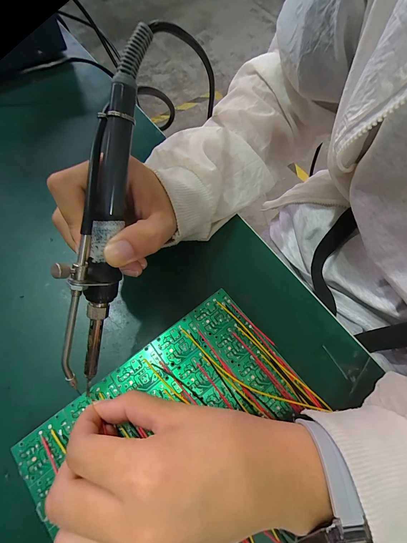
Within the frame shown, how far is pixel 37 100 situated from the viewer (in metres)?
0.29

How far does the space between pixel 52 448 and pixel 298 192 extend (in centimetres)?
37.0

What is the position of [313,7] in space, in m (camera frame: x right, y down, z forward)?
(0.080, -0.193, 0.190)

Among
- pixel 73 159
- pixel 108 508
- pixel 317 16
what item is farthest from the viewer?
pixel 73 159

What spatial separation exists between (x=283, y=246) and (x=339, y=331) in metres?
0.16

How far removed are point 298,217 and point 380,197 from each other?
0.12 metres

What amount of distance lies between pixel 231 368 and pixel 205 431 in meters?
0.06

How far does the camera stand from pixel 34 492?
15.6 centimetres

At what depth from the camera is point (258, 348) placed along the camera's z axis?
19.5cm

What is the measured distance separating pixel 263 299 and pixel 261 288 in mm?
11

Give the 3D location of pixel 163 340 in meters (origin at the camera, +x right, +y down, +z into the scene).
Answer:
(-0.030, 0.052, 0.195)

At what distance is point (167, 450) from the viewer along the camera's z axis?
119mm

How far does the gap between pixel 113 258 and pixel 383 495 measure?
0.18m

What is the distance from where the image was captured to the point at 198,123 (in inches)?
51.38

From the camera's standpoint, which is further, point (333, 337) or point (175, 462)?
point (333, 337)

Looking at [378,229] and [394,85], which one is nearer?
[394,85]

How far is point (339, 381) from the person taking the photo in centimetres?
20.4

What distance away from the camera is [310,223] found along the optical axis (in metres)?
0.32

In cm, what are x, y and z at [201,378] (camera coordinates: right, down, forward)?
(-0.1, 7.7, 18.7)

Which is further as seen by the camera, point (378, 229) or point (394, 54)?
point (378, 229)

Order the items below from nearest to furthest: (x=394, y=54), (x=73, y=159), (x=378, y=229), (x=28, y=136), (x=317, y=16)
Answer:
(x=394, y=54)
(x=317, y=16)
(x=378, y=229)
(x=28, y=136)
(x=73, y=159)

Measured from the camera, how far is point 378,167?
214 mm

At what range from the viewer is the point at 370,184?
0.23 metres
